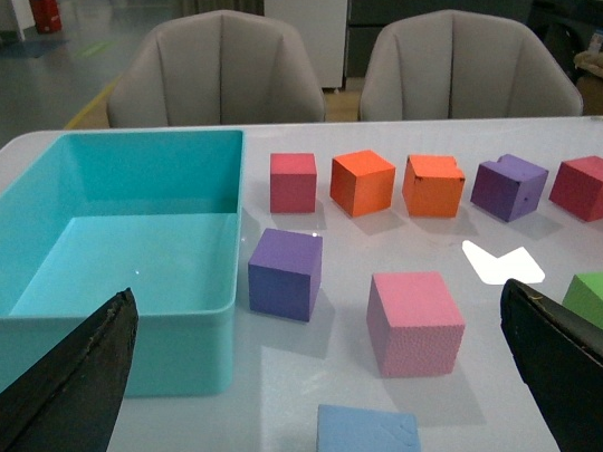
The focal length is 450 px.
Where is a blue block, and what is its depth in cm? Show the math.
Pixel: (346, 429)
Edges: (318, 428), (417, 428)
Size in the image = 417 - 318 = 99 px
Actual size: about 5.9 cm
Distance = focal length * actual size / size in the image = 450 * 5.9 / 99 = 26.8 cm
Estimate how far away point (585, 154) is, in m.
0.718
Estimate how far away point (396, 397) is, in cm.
35.4
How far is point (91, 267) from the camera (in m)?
0.495
